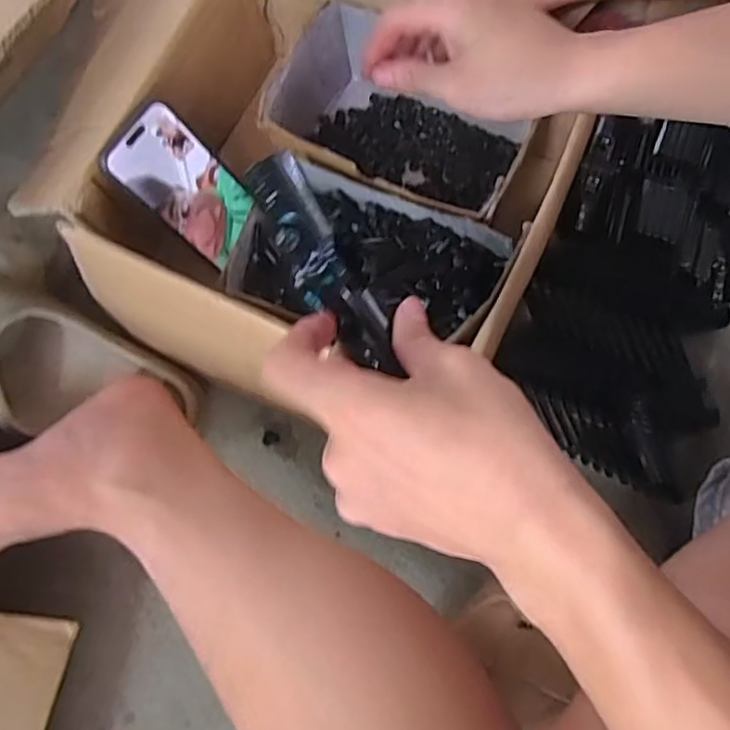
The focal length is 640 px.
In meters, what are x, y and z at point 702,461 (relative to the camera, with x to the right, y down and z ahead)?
(0.285, 0.080, 0.523)

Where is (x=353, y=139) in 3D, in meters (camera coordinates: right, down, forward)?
(-0.010, -0.218, 0.604)

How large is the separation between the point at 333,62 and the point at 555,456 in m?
0.472

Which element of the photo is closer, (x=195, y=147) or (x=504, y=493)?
(x=504, y=493)

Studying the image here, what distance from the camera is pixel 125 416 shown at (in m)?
0.479

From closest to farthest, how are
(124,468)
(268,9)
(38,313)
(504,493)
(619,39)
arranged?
(504,493)
(619,39)
(124,468)
(38,313)
(268,9)

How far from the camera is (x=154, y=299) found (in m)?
0.483

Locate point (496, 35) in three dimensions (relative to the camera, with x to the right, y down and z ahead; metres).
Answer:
(0.077, -0.192, 0.353)

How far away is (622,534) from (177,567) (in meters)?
0.277

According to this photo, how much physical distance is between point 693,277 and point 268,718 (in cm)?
46.5

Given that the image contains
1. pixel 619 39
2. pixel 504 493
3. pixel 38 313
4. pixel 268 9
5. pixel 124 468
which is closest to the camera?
pixel 504 493

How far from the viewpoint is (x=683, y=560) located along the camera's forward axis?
1.316 feet

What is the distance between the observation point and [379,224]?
499mm

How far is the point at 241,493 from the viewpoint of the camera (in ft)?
1.463

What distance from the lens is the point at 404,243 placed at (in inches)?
19.47

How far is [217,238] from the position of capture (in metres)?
0.563

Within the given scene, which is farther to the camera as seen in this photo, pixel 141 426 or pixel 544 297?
pixel 544 297

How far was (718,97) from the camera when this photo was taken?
0.343 metres

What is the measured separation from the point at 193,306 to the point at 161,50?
0.694ft

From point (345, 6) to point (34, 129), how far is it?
13.31 inches

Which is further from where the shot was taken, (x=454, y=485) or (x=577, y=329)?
(x=577, y=329)

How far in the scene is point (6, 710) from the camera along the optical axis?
0.458m

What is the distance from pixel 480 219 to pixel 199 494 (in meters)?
0.275
